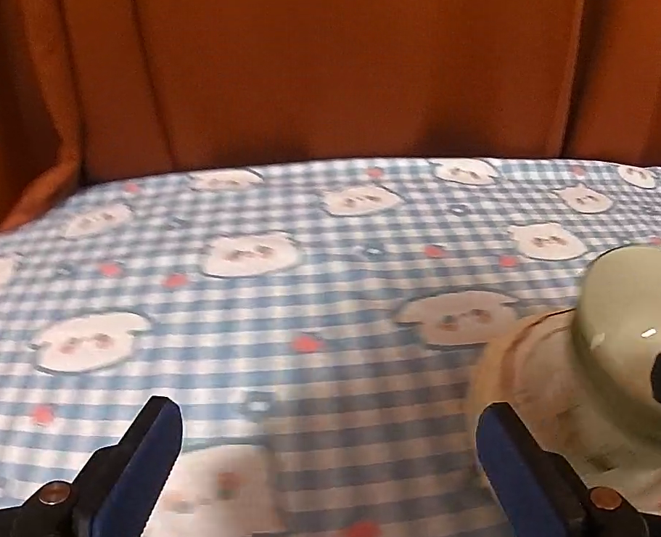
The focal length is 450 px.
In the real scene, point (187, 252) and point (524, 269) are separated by 35.1cm, point to point.
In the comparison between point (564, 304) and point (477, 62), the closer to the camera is point (564, 304).
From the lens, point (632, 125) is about 62.3cm away.
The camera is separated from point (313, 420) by 29.2cm.
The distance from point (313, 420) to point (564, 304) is 26.4cm.
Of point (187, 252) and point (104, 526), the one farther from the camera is point (187, 252).
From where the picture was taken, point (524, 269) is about 43.1cm away.
